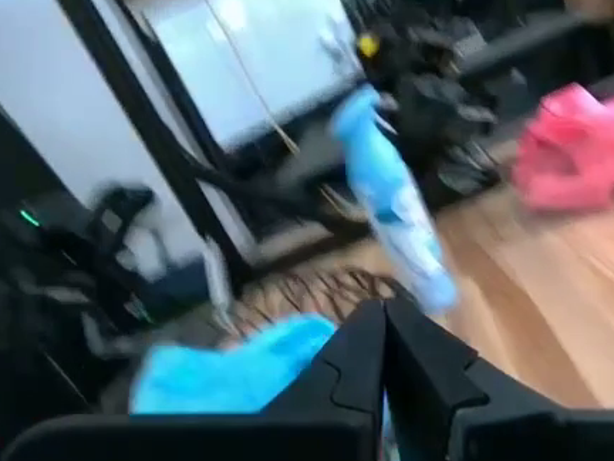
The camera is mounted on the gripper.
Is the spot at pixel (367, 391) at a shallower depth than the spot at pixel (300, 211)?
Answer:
yep
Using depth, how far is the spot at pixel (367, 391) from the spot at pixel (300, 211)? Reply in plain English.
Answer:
The direct distance between the spot at pixel (367, 391) and the spot at pixel (300, 211) works out to 78.5 cm.
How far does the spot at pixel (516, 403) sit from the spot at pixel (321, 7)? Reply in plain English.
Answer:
From the spot at pixel (321, 7) to the spot at pixel (516, 403) it is 312.1 cm.
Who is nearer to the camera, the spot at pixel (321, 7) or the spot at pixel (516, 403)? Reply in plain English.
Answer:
For the spot at pixel (321, 7) versus the spot at pixel (516, 403), closer to the camera is the spot at pixel (516, 403).
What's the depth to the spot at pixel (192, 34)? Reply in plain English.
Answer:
The spot at pixel (192, 34) has a depth from the camera of 292.3 cm.
